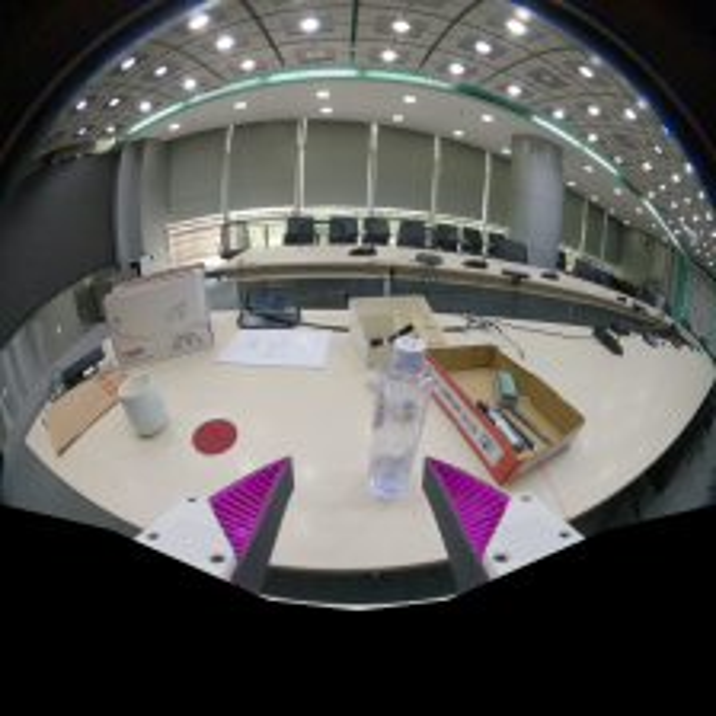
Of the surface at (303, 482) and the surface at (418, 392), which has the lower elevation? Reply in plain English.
The one that's lower is the surface at (303, 482).
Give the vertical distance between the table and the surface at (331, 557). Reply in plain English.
Relative to the table, the height of the surface at (331, 557) is 0.0 centimetres.
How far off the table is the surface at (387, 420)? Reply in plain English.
The surface at (387, 420) is 15.6 centimetres above the table.
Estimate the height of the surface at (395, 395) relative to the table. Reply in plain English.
Measured up from the table, the surface at (395, 395) is at 18.9 centimetres.
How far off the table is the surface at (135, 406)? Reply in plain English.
Measured up from the table, the surface at (135, 406) is at 7.8 centimetres.
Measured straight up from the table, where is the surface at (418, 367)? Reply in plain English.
Relative to the table, the height of the surface at (418, 367) is 21.7 centimetres.
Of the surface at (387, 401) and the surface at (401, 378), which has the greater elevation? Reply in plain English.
The one that's higher is the surface at (401, 378).
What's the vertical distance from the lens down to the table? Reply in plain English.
The camera is 35.4 centimetres above the table.
